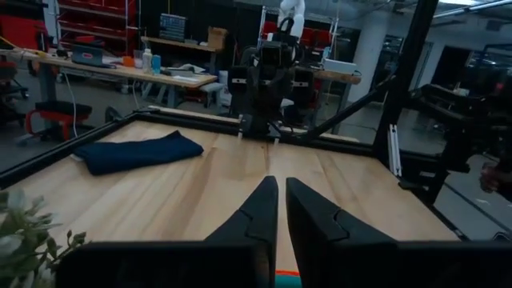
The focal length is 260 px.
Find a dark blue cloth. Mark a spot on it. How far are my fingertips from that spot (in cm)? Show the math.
Where the fingertips would meet: at (281, 192), depth ≈ 11.0 cm
Dark blue cloth: at (109, 157), depth ≈ 47.5 cm
Forward = object depth - fingertip depth = 47.5 - 11.0 = 36.5 cm
Right of the fingertips ≈ -28.4 cm
Down from the fingertips ≈ 0.0 cm
Distance = √(forward² + right² + down²) = √(36.5² + (-28.4)² + 0.0²) = 46.2 cm
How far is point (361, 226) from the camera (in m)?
0.07
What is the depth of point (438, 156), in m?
0.82
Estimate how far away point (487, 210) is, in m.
2.63
